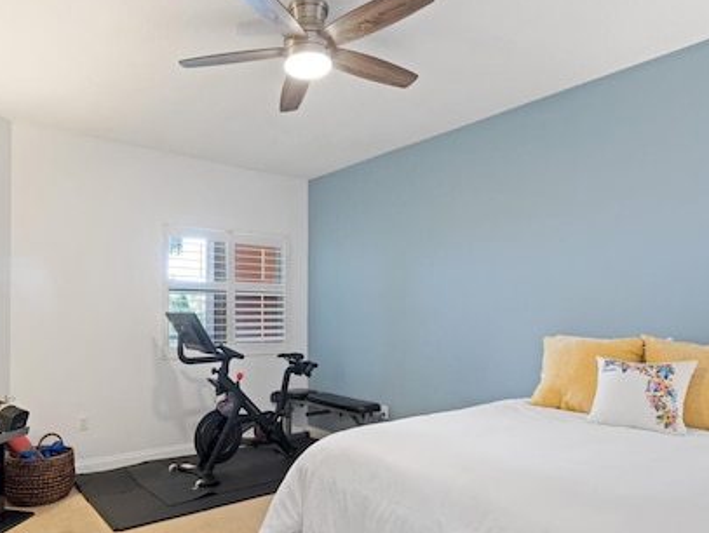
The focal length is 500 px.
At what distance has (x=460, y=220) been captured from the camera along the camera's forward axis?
3999 mm

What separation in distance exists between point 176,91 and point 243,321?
232 cm

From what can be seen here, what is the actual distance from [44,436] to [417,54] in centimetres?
357

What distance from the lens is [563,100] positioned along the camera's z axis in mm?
3493

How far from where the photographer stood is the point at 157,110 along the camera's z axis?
337 centimetres

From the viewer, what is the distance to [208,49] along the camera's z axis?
2664 mm

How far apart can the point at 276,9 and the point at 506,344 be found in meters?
2.61

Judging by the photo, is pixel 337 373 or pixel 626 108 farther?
pixel 337 373

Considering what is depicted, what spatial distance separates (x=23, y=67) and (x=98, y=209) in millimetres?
1337

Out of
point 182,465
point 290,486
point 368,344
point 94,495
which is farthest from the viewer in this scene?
point 368,344

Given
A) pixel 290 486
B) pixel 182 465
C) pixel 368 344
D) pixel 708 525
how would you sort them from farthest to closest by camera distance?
pixel 368 344 > pixel 182 465 > pixel 290 486 > pixel 708 525

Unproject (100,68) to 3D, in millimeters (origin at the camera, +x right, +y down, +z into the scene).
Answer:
(-1447, -1114, 2761)

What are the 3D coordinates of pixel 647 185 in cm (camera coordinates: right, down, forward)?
(160, -43, 314)

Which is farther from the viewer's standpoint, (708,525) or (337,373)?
(337,373)

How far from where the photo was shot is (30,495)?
289cm

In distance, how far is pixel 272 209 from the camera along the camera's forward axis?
5053mm

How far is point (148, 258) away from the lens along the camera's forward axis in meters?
4.07

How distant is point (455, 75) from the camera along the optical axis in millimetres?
3151

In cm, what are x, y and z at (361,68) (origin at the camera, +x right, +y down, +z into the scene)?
(1, -93, 251)

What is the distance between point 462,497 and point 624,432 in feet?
3.40

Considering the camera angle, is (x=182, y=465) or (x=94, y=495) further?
(x=182, y=465)

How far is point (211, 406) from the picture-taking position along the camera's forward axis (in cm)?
433

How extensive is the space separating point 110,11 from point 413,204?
8.84 feet
